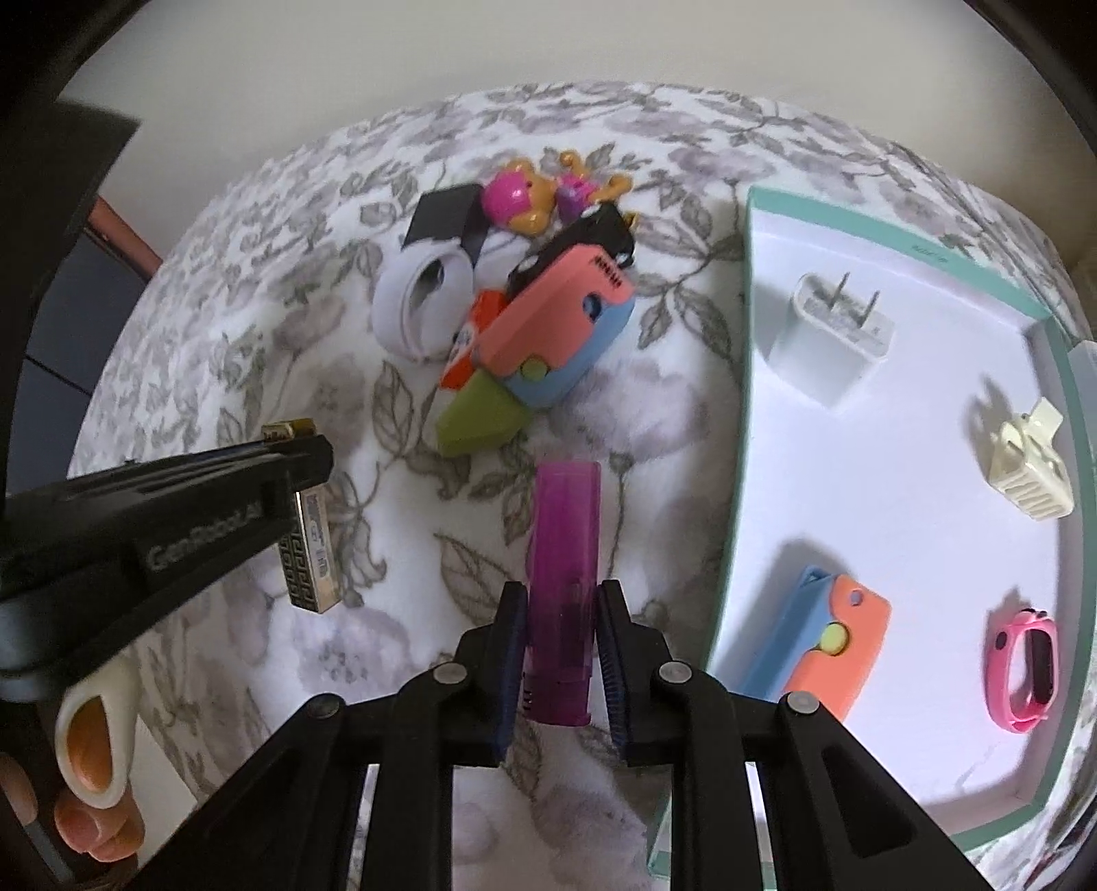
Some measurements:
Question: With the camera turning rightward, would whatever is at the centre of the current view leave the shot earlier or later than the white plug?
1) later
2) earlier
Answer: 2

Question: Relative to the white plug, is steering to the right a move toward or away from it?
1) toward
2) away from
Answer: 1

